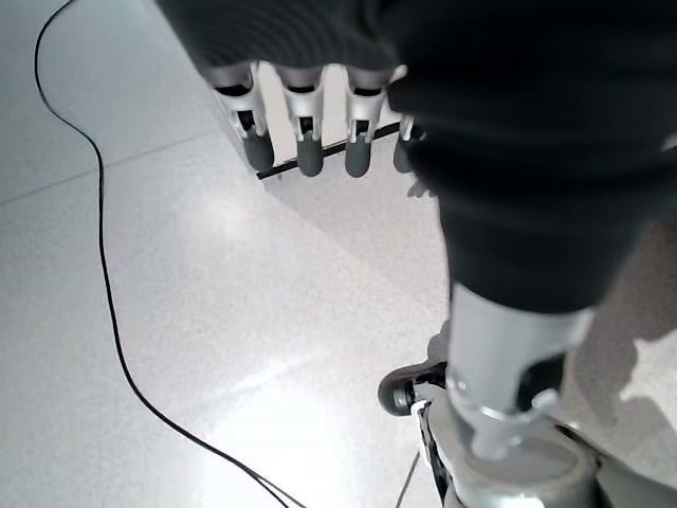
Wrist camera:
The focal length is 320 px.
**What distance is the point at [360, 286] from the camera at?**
roughly 0.573 meters

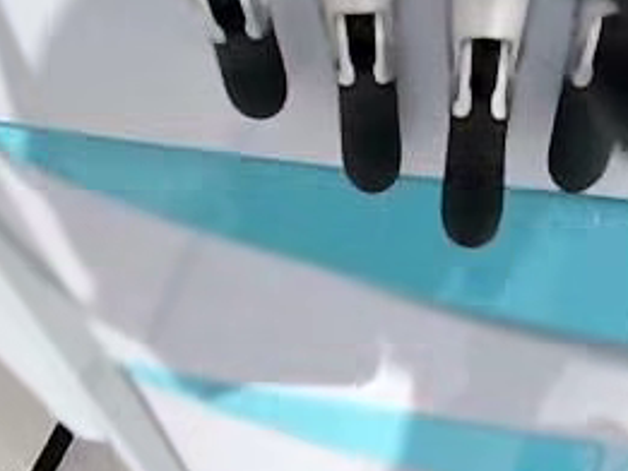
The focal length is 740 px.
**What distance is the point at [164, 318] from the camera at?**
roughly 0.242 meters

